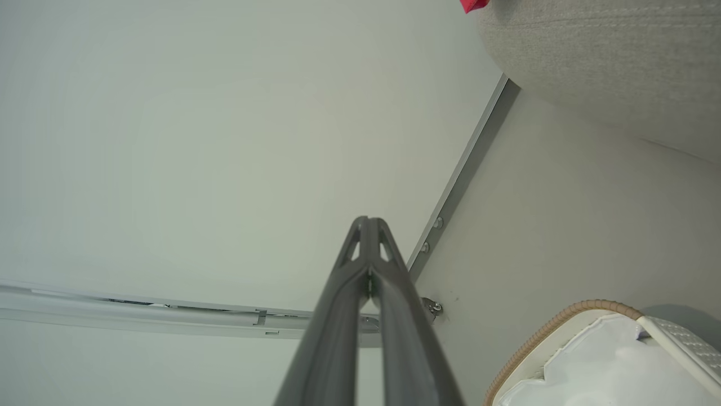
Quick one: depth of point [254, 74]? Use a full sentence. Along the camera's viewing axis, point [254, 74] is 54.7 cm out.
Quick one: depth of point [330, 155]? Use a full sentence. Along the camera's viewing axis, point [330, 155] is 65.5 cm out.
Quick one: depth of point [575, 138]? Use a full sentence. Along the camera's viewing axis, point [575, 138] is 50.4 cm out.
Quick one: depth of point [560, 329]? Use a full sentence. Along the camera's viewing axis, point [560, 329] is 33.5 cm out.
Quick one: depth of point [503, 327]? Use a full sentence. Along the camera's viewing axis, point [503, 327] is 58.1 cm out.
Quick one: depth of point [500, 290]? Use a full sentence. Along the camera's viewing axis, point [500, 290] is 60.9 cm out.
